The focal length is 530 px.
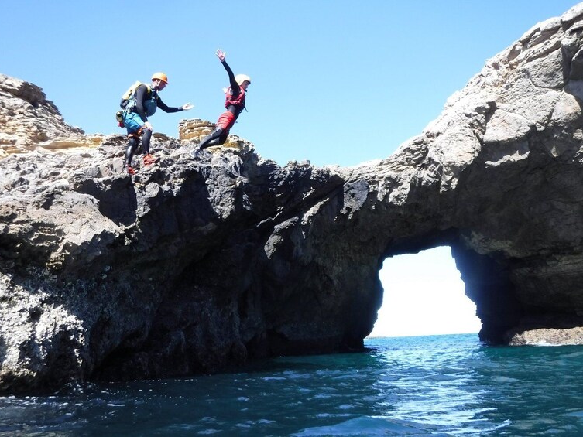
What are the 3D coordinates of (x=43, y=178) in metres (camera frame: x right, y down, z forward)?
(-5.29, -0.86, 11.30)

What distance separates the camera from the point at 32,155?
40.3ft

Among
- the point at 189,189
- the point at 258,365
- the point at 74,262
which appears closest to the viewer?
the point at 74,262

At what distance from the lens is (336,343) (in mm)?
22556

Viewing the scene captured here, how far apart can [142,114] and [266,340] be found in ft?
34.4

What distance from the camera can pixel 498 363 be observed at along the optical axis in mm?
12209

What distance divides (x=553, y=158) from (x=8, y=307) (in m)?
16.2

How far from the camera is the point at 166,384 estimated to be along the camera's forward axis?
981cm

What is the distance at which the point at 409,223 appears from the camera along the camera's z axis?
2055 centimetres

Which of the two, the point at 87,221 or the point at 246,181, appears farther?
the point at 246,181

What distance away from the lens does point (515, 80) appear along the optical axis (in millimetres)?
17235

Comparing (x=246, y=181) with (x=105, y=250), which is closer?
(x=105, y=250)

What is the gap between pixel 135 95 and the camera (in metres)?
12.1

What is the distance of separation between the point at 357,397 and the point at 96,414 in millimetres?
3640

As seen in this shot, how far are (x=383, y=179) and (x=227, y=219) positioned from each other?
26.4 feet

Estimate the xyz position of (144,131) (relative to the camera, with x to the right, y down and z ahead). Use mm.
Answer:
(-3296, -1943, 11876)

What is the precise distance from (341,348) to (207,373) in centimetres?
1088

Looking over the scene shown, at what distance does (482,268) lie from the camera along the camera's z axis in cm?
2340

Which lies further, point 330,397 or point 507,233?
point 507,233

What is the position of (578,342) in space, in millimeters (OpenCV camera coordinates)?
(10563, 4555, 19562)

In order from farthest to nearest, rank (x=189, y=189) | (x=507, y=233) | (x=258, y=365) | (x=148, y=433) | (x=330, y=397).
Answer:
1. (x=507, y=233)
2. (x=258, y=365)
3. (x=189, y=189)
4. (x=330, y=397)
5. (x=148, y=433)

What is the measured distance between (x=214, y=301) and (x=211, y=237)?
2225mm

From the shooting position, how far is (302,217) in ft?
60.6
